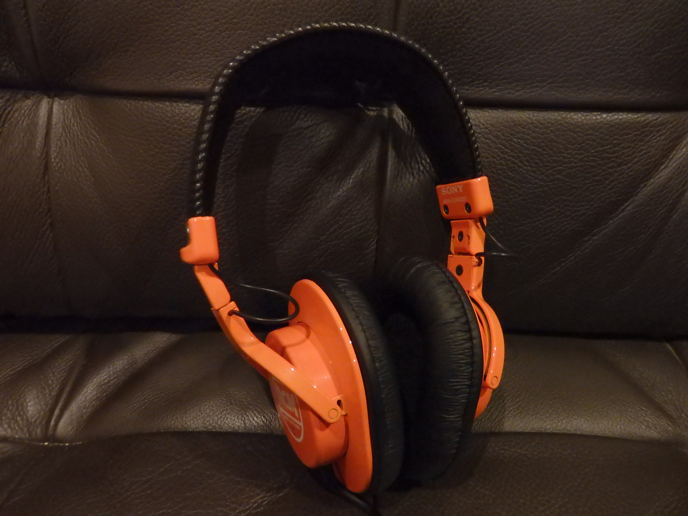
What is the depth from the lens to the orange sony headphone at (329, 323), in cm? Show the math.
Opposite edges: (353, 23), (353, 493)
Physical size parallel to the image plane ≈ 22.0 cm
Size in pixels = 493 − 23 = 470 px
Focal length ≈ 500 px
Distance = focal length × physical size / size in pixels = 500 × 22.0 / 470 = 23.4 cm
